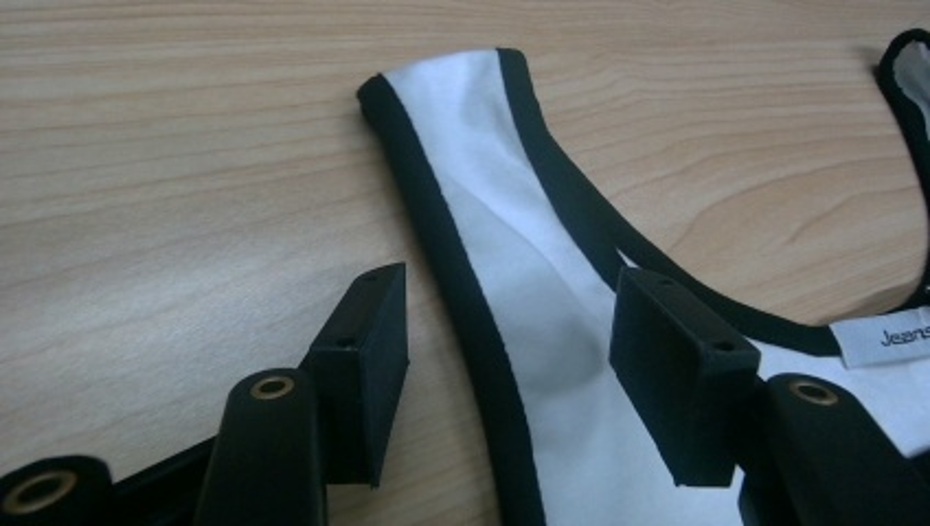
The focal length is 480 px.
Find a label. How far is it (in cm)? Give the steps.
Position in the image: (889, 338)
Opposite edges: (879, 316), (886, 362)
Span in pixels = sqrt((886 - 879)^2 + (362 - 316)^2) = 47 px
True span ≈ 1.4 cm
Depth = focal length * true span / span in pixels = 480 * 1.4 / 47 = 14.3 cm
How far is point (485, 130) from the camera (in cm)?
11.8
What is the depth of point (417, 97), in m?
0.11
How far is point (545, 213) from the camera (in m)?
0.12
